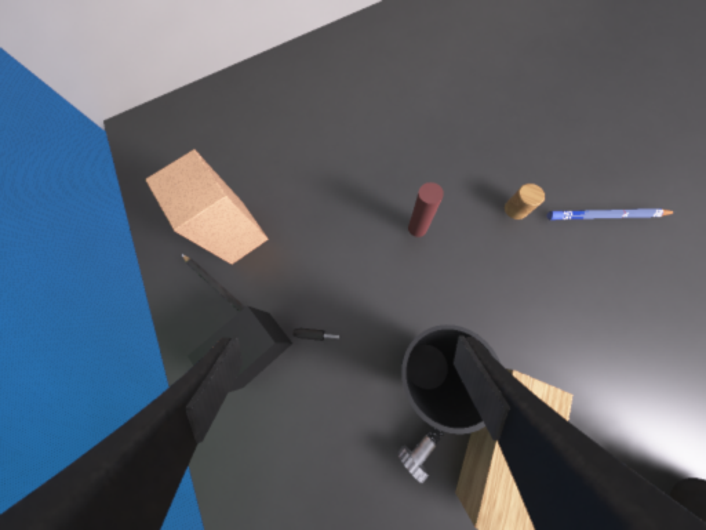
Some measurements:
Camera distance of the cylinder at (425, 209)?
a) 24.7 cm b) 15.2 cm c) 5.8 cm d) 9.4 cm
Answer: a
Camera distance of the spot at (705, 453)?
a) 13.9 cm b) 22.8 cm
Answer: b
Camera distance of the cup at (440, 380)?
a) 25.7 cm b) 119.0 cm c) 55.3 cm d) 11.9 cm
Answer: a
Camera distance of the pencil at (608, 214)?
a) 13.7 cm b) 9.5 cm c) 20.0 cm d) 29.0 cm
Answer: d
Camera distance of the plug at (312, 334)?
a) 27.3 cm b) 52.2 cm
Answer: a
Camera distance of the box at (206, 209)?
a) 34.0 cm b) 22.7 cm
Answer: b
